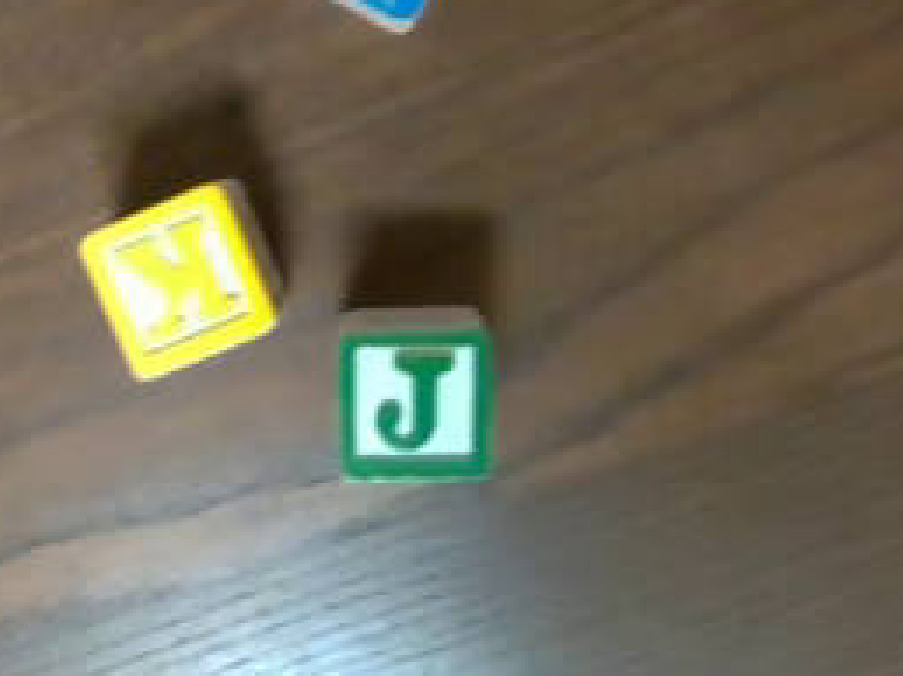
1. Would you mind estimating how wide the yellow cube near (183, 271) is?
Approximately 33 mm
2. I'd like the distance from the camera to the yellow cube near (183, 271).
Approximately 217 mm
